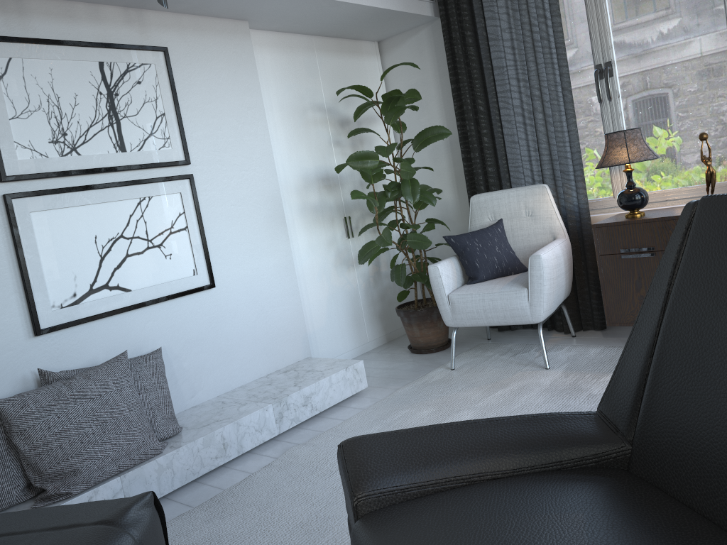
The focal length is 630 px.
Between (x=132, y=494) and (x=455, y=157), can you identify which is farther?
(x=455, y=157)

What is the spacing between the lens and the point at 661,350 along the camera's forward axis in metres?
1.11

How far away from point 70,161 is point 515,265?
2.08 m

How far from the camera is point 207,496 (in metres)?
2.18

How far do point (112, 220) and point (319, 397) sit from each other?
3.78 feet

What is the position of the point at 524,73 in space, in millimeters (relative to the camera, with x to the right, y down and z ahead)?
(850, -920, 3327)

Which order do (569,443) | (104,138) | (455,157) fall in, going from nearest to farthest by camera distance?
(569,443)
(104,138)
(455,157)

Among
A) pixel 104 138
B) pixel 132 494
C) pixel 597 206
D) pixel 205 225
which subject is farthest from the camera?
pixel 597 206

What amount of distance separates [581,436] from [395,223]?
8.49 feet

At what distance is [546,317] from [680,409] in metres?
1.86

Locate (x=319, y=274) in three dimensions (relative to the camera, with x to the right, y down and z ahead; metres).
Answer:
(-0.25, 0.15, 3.53)

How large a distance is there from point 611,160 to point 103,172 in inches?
85.4

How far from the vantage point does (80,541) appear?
1.20m

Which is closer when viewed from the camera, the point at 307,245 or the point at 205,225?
the point at 205,225

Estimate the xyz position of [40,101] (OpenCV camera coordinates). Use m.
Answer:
(-1.21, -0.55, 2.35)

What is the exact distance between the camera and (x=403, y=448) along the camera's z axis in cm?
123

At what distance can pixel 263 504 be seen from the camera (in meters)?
2.04

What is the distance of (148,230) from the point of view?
2.64 m

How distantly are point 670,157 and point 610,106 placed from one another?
1.29 ft

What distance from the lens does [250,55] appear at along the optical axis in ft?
10.3

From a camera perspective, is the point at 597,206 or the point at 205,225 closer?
the point at 205,225

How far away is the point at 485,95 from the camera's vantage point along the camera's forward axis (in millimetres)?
3548

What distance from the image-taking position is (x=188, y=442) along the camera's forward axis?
2304 millimetres
